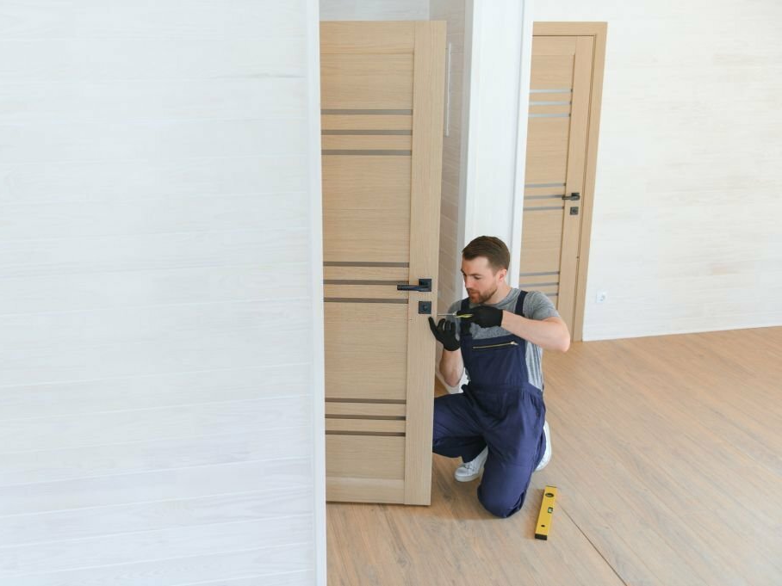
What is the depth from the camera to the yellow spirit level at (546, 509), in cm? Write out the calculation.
Edges: (551, 486), (539, 539)
Physical span across the view ≈ 22.6 cm
Span in pixels = √((551 - 539)² + (539 - 486)²) = 54 px
Focal length ≈ 790 px
Distance = focal length · physical span / span in pixels = 790 · 22.6 / 54 = 330.6 cm
